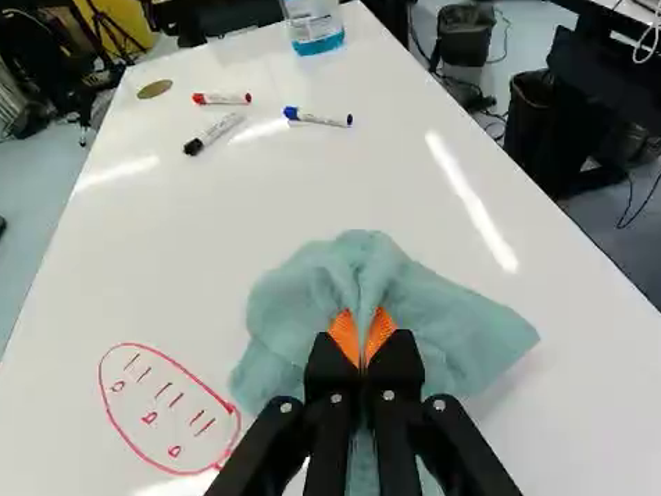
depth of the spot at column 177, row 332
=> Close to 32.4 cm.
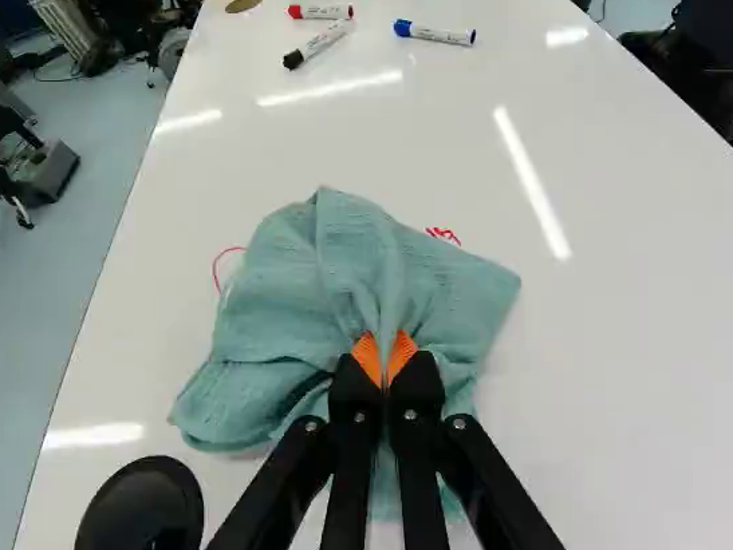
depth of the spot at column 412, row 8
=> Close to 50.1 cm.
